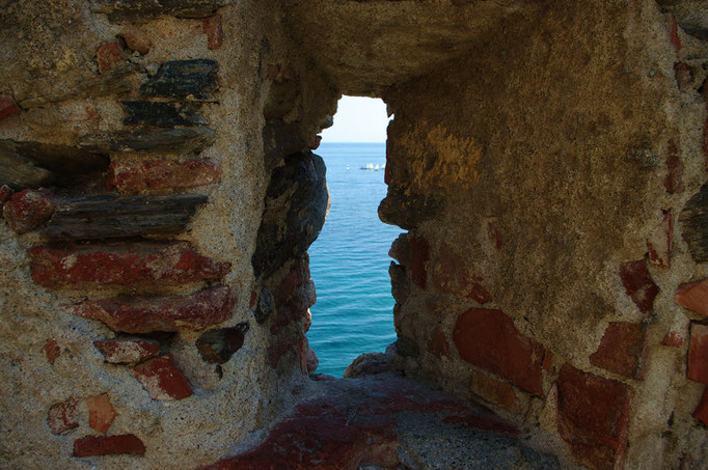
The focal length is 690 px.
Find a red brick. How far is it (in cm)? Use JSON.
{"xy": [123, 265], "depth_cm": 97.4}
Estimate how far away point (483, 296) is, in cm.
120.3
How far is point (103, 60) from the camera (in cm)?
96.8
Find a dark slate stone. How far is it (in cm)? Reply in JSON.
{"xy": [123, 217], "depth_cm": 98.0}
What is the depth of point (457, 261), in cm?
125.5
